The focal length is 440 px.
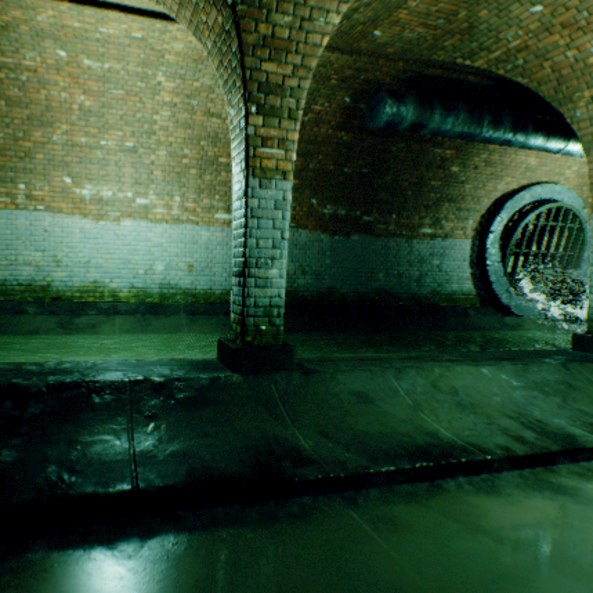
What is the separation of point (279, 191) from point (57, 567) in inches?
130

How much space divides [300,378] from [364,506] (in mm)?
1484

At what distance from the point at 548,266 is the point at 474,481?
10731 mm

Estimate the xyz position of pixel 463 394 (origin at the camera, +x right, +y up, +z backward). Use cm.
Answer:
(159, -95, -455)

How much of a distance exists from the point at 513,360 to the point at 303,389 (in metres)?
2.92

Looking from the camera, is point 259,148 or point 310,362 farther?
point 310,362

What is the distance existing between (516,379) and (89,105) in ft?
24.9

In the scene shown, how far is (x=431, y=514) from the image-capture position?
2.79 meters

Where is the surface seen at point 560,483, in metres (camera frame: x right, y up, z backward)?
(1.84, -1.32, -3.41)

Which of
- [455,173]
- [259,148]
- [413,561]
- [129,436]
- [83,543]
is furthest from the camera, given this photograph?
[455,173]

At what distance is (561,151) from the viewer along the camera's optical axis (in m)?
9.21

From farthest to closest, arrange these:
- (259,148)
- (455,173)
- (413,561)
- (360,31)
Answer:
(455,173) > (360,31) > (259,148) > (413,561)

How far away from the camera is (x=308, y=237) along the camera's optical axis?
982 cm

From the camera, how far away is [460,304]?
11659mm

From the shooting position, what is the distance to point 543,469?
363 centimetres

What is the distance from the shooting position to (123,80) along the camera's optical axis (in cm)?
710

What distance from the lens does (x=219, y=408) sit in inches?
140

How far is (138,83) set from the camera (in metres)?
7.21

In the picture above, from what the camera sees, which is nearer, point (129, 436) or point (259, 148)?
point (129, 436)

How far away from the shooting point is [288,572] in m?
2.12

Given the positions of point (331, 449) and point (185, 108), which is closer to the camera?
point (331, 449)

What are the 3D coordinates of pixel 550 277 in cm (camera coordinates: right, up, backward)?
(649, 51, -1243)

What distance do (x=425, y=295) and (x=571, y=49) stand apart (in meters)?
6.08
